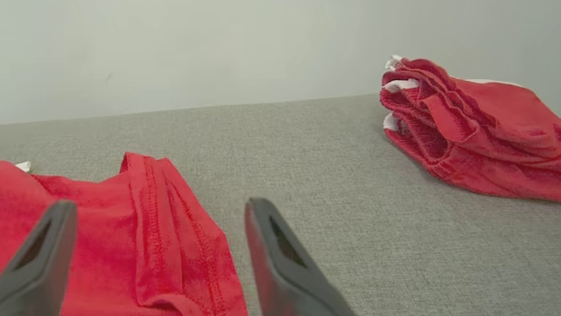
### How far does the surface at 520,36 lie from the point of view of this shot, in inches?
26.8 in from the camera.

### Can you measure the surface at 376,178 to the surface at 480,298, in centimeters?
I'd say 11.4 cm.

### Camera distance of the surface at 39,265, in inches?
Close to 2.9 in.

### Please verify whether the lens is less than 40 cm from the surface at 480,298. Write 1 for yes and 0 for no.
1

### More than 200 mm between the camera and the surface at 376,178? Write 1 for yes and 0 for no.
1

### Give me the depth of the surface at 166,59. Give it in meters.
Depth: 0.618 m.

